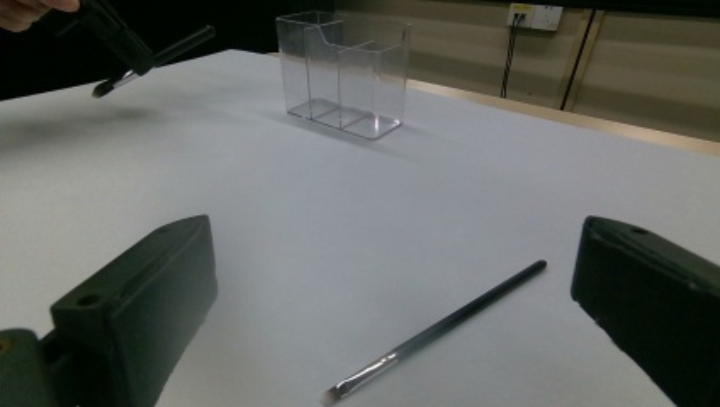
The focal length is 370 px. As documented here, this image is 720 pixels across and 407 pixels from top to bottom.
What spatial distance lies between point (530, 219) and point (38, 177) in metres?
0.397

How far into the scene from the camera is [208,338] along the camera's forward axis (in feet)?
0.601

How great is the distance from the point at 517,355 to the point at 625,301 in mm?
115

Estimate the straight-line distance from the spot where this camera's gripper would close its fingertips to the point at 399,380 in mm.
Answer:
91

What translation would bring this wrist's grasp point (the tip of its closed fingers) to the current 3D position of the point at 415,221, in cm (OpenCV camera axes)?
(3.1, 0.7, 14.9)

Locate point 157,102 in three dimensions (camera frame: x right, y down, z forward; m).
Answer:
(-0.250, -0.124, 0.453)

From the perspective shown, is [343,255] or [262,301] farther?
[343,255]

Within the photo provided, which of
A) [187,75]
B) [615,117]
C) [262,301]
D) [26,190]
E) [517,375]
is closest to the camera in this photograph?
[517,375]

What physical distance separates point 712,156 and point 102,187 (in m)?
0.538

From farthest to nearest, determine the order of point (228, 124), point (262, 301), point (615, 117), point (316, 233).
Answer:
1. point (615, 117)
2. point (228, 124)
3. point (316, 233)
4. point (262, 301)

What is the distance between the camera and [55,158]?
336 mm

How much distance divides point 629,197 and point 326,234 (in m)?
0.236

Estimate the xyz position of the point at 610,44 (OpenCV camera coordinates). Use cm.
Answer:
(83.0, -52.1, 120.7)

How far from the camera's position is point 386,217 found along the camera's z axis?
0.265 meters

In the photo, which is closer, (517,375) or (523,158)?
(517,375)

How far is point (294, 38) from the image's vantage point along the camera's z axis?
36.4cm

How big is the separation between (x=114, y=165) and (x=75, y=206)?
0.063 m

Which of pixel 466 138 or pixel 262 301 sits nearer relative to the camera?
pixel 262 301

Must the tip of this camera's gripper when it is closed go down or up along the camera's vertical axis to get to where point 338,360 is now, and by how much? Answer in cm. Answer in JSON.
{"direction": "down", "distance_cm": 6.8}

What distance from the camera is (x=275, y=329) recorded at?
18.7 cm

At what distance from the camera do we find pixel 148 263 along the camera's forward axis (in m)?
0.063

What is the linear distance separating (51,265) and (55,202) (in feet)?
0.259

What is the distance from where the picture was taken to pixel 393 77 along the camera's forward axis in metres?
0.348

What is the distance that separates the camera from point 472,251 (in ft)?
0.772

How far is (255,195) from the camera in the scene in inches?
11.33

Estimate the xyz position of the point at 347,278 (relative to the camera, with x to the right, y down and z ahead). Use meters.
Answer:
(-0.007, 0.045, 0.216)

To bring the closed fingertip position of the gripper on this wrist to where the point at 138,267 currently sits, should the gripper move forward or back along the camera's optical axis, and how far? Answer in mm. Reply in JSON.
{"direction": "back", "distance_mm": 51}
